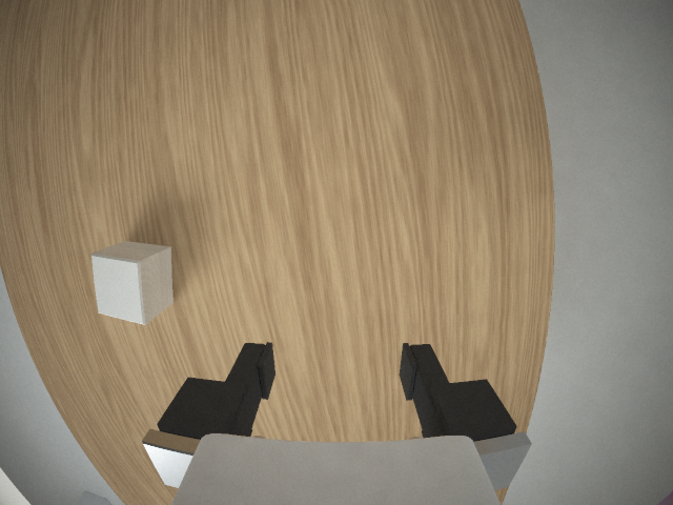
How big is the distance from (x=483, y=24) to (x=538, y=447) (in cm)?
176.6

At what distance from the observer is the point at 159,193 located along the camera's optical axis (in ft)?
0.607

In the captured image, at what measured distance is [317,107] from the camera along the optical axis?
6.80 inches

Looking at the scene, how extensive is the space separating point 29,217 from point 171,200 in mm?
168

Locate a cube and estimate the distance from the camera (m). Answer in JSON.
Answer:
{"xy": [133, 281], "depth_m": 0.156}

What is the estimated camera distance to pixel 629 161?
0.837 m

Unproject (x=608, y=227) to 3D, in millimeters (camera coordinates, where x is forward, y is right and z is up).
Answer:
(900, 1043, 95)

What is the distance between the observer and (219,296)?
0.200m

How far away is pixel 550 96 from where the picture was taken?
0.804 metres

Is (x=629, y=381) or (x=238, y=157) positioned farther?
(x=629, y=381)

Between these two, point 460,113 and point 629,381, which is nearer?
point 460,113

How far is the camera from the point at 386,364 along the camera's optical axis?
210mm

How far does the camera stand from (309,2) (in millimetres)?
156

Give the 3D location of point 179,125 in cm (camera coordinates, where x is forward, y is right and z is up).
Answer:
(17.5, -10.1, 8.1)

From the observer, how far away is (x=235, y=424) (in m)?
0.076

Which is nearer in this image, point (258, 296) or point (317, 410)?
point (258, 296)

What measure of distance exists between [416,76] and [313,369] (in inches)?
8.05

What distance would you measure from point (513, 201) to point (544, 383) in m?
1.291
